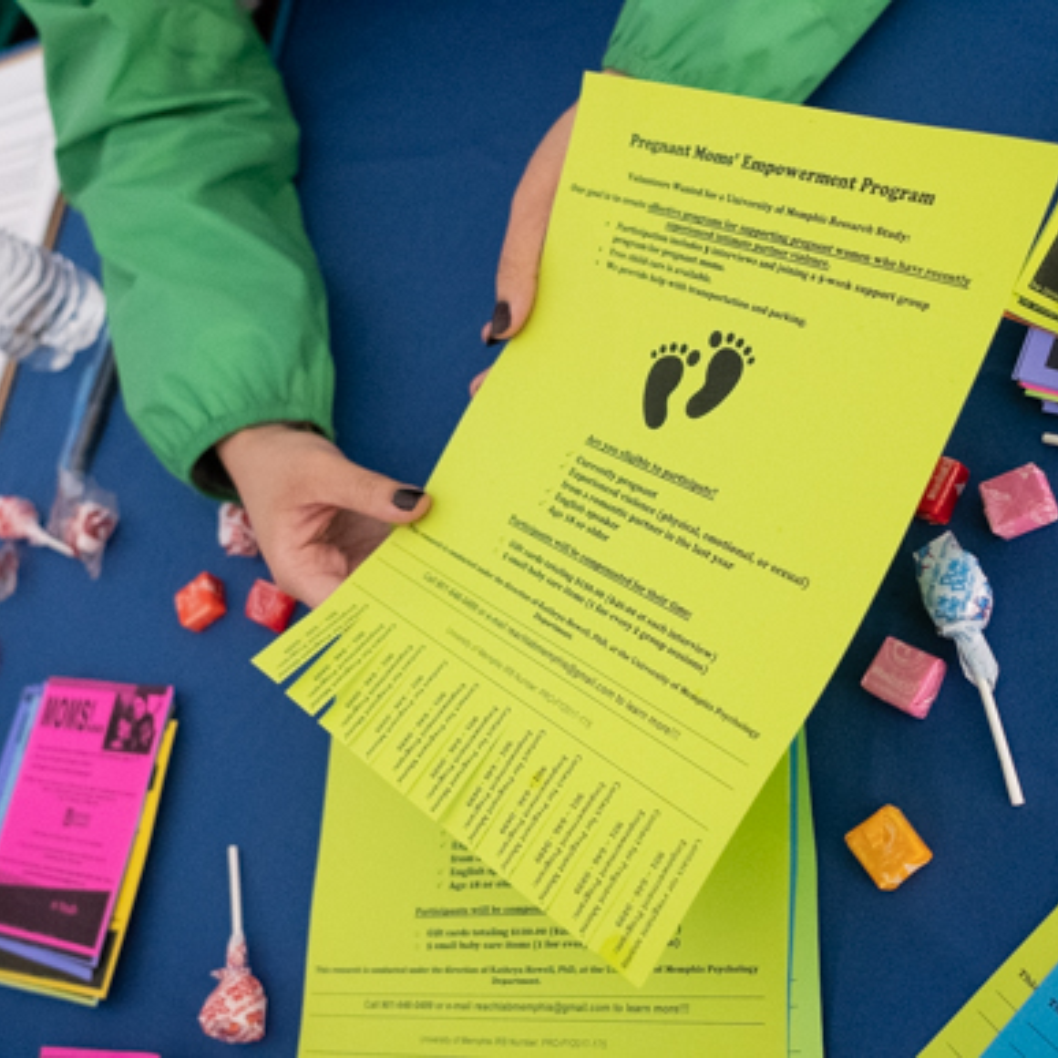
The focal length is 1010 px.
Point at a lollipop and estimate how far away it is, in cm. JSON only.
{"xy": [963, 627], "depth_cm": 34.2}
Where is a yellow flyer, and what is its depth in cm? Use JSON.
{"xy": [676, 487], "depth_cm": 32.1}
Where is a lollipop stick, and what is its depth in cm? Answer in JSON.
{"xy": [1001, 747], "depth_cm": 33.6}
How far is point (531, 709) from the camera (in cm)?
32.2
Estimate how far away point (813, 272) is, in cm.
30.5
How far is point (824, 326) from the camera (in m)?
0.302
